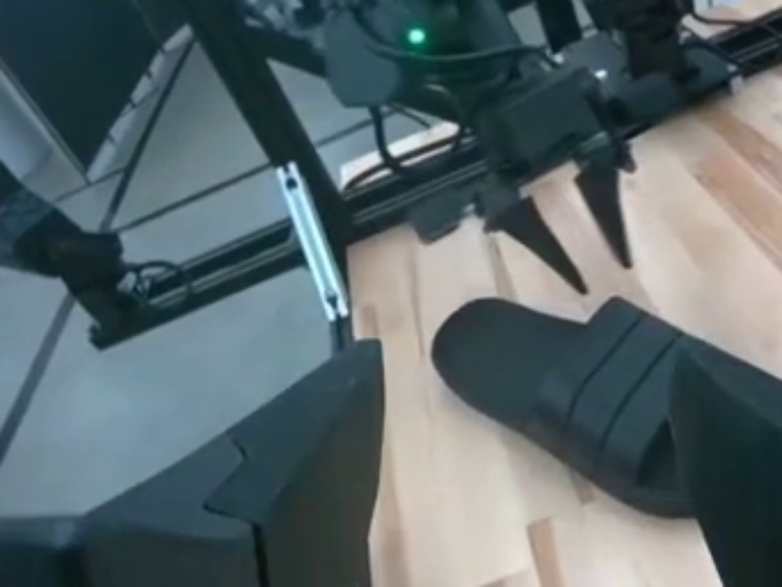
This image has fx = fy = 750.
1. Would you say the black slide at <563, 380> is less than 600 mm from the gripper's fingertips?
yes
